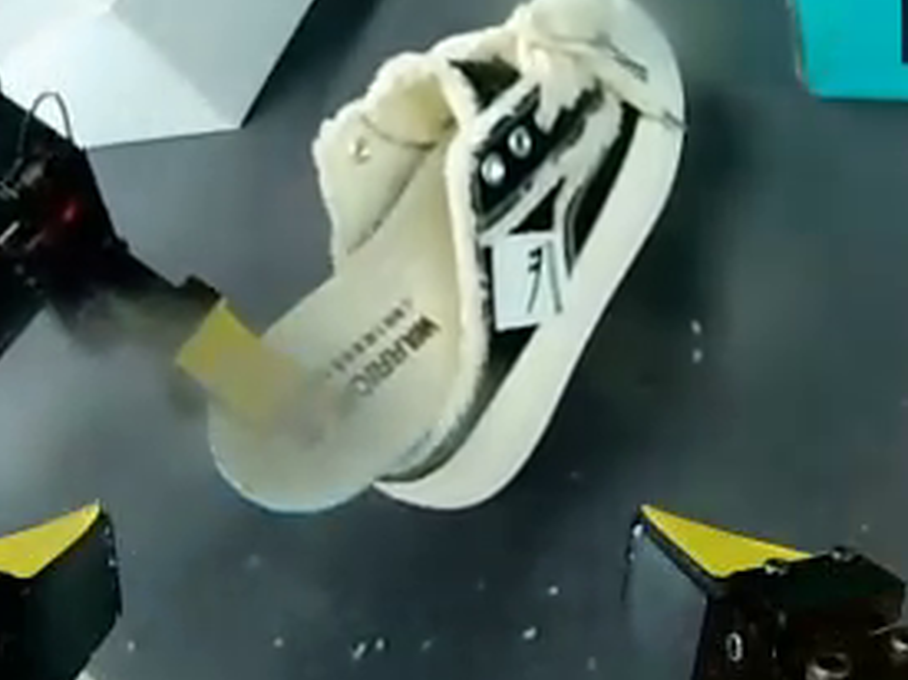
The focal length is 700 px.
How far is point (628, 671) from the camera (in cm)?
20.7
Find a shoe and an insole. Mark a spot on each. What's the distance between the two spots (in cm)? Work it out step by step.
Shoe: pixel (500, 163), depth ≈ 23.7 cm
Insole: pixel (368, 338), depth ≈ 24.4 cm
Difference in the image plane ≈ 7.6 cm
Depth difference = 24.4 − 23.7 = 0.7 cm
Straight-line distance = √(difference in the image plane² + depth difference²) = √(7.6² + 0.7²) = 7.6 cm
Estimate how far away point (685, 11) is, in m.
0.338
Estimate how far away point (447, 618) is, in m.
0.254
